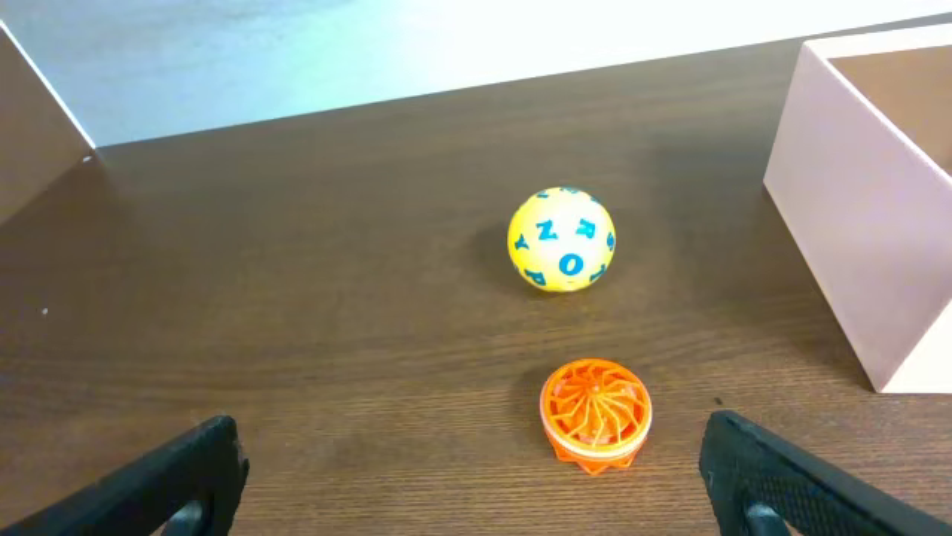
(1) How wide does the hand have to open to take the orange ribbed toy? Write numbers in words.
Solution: five centimetres
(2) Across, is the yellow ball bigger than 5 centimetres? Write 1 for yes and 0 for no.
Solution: 1
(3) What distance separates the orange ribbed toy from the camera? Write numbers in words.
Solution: twenty-two centimetres
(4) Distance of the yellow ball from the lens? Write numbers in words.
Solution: twenty-seven centimetres
